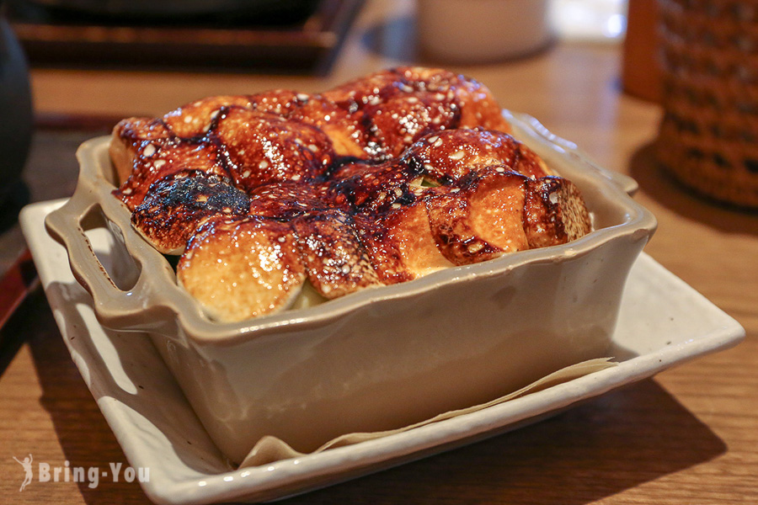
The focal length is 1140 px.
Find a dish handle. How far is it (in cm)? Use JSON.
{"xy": [104, 284], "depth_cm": 31.1}
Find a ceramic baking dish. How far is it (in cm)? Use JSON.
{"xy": [370, 326], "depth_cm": 30.5}
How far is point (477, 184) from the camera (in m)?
0.329
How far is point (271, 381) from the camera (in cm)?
30.3
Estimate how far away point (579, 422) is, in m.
0.364
